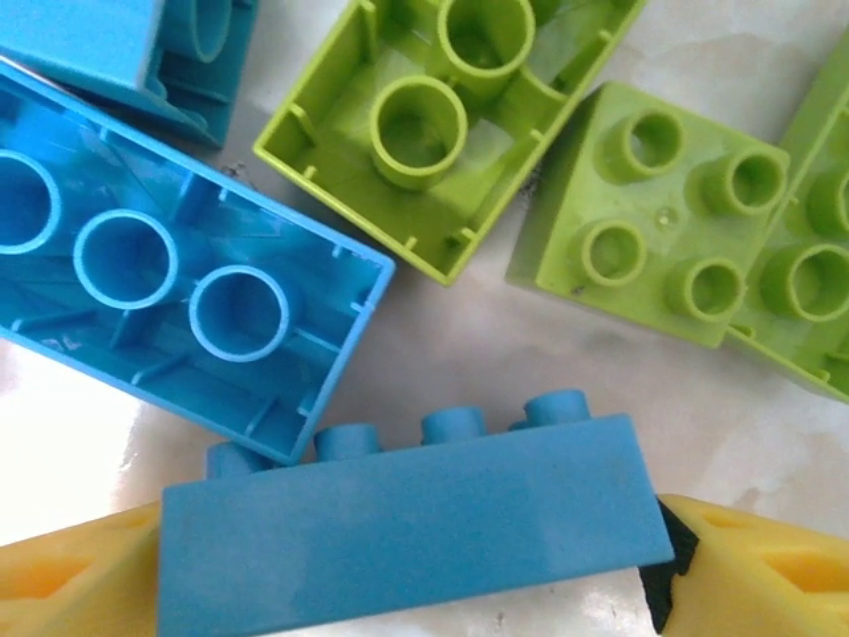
Prompt: Which way is the blue brick at <199, 40> from the fingertips, left or right, and how far?
Response: 3.2 centimetres to the left to line up with the blue brick at <199, 40>.

Prompt: how much do we shift the wrist sideways to center the fingers on the light blue lego at <364, 531>
Response: 0.8 centimetres to the left or so.

Prompt: Shift needed to aim at the square lime lego at <646, 224>, excluding any forward motion?
Response: Go 3.2 centimetres to the right and 5.2 centimetres up.

Prompt: Please tell me if, in the camera image, the end effector must shift up or down to be aimed at the blue brick at <199, 40>.
Response: That's a move up.

